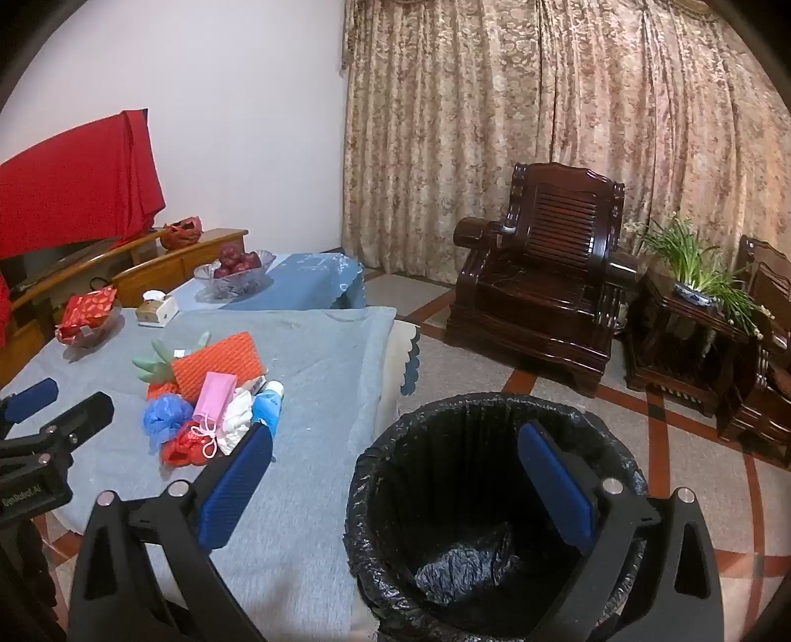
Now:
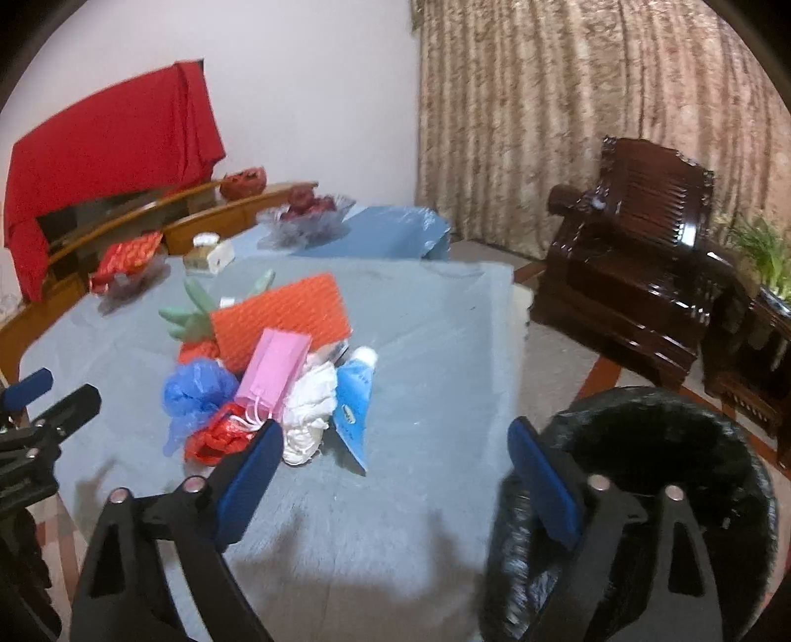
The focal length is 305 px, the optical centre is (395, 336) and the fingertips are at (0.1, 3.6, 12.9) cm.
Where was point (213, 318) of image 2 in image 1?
[173, 366]
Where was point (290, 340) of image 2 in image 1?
[223, 379]
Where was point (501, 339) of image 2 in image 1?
[369, 368]
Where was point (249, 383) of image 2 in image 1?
[200, 407]
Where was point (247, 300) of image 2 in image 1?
[194, 353]
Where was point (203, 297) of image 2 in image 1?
[164, 351]
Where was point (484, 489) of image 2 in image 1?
[346, 464]
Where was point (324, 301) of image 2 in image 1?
[244, 351]
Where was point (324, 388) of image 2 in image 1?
[244, 406]
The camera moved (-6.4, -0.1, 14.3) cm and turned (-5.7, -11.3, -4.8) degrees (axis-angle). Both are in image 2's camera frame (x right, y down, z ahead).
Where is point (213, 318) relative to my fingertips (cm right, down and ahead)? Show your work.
In image 1: (173, 366)
Lens distortion: too large to triangulate
Depth: about 25.1 cm
Right of the camera: about -17.2 cm
Down from the camera: about -1.7 cm
Offset = (right, down, depth) - fingertips = (-17.2, -1.7, 25.1) - (0.1, 3.6, 12.9) = (-17.3, -5.3, 12.2) cm
Would the fingertips close on that exact spot? no
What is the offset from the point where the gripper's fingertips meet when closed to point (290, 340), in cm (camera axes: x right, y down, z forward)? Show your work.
In image 1: (223, 379)
Lens distortion: too large to triangulate
Depth: about 24.8 cm
Right of the camera: about -8.9 cm
Down from the camera: about 0.3 cm
Offset = (right, down, depth) - fingertips = (-8.9, 0.3, 24.8) - (0.1, 3.6, 12.9) = (-9.0, -3.3, 11.9) cm
Would the fingertips close on that exact spot? no
